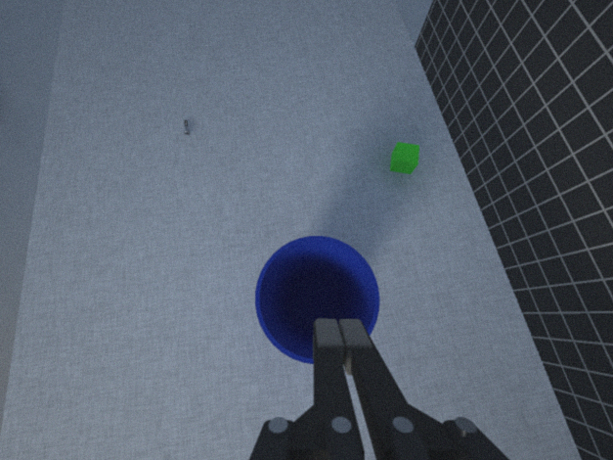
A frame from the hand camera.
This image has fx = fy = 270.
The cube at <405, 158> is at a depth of 303mm.
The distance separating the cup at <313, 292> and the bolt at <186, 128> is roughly 258mm.
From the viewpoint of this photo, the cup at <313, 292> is 279mm away.
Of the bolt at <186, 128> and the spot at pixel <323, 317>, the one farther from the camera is the bolt at <186, 128>.
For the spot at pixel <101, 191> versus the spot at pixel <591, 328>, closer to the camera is the spot at pixel <101, 191>.
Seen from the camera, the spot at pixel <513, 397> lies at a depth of 254mm.
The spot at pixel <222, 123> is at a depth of 348mm.
